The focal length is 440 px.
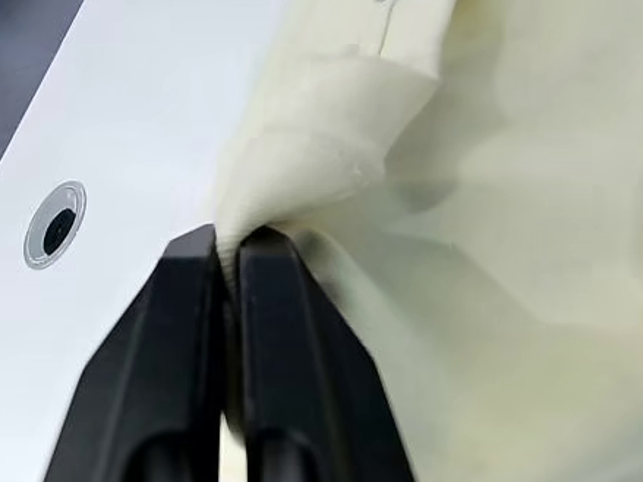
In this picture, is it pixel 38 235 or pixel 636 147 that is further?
pixel 38 235

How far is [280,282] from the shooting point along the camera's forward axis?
0.07 m

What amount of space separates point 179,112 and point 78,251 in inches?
4.11

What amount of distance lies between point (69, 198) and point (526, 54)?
0.876 ft

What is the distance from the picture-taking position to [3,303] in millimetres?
266

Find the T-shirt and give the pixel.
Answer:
[500,151]

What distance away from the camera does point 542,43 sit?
6.30 inches

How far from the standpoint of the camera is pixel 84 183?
27.6 centimetres

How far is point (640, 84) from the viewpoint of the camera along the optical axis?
0.14m

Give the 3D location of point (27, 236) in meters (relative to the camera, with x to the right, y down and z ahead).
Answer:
(-0.203, -0.003, 0.283)

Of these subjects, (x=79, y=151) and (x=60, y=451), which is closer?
(x=60, y=451)

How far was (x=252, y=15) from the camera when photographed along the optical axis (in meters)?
0.26

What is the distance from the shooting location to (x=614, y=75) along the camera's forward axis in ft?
0.48

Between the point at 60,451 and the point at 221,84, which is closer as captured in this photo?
the point at 60,451

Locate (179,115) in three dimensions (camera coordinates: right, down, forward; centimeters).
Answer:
(-8.6, -7.6, 25.7)

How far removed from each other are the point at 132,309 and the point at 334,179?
45mm

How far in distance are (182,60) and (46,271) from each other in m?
0.16

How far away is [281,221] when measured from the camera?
86 mm
